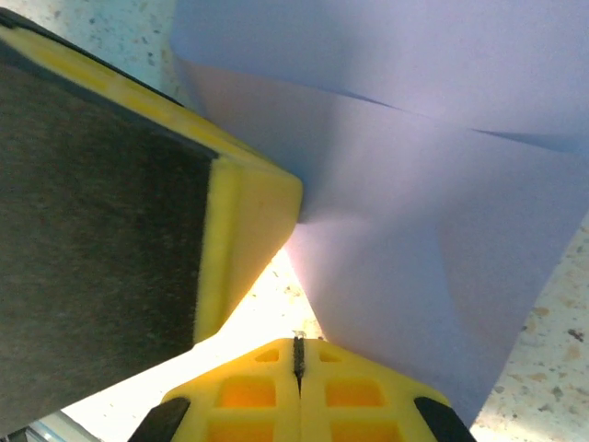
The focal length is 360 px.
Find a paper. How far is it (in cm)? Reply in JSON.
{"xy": [436, 227], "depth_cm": 7.7}
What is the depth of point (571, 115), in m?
0.062
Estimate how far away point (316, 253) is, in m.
0.094
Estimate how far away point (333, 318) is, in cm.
9.7
